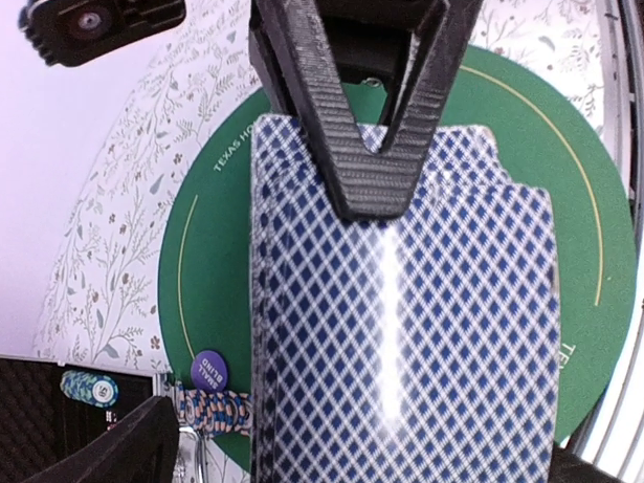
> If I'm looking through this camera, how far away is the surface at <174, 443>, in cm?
9.2 cm
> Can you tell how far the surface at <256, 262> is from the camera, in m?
0.074 m
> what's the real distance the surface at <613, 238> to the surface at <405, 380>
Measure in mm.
272 mm
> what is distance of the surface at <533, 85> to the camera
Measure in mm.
283 mm
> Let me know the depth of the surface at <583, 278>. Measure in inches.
9.0 in
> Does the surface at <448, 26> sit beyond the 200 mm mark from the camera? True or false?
false
